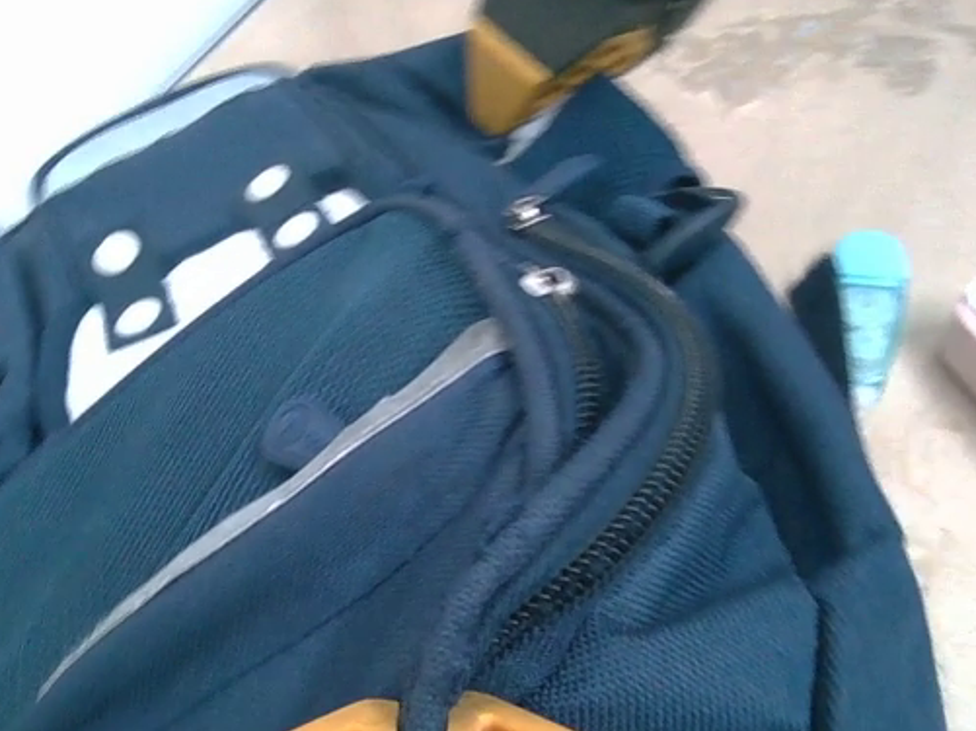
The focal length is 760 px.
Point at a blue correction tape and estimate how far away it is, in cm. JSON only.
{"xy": [871, 258], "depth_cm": 30.5}
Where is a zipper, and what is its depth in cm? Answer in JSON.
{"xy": [528, 219], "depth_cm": 21.5}
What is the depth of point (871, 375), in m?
0.290
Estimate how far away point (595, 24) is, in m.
0.247
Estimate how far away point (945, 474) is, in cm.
26.6
